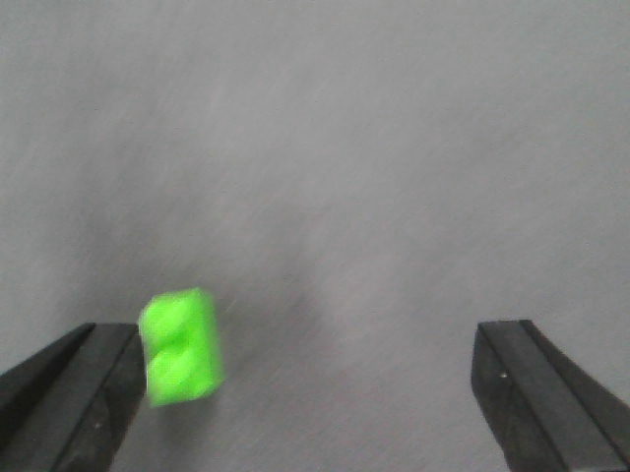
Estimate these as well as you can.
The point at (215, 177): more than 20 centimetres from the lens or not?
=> yep
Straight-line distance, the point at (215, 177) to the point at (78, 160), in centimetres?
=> about 10.7 centimetres
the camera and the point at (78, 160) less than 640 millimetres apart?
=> yep
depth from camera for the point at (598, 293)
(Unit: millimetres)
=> about 314 millimetres
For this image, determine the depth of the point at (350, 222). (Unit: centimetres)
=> about 33.9 centimetres
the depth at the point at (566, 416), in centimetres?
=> about 8.0 centimetres
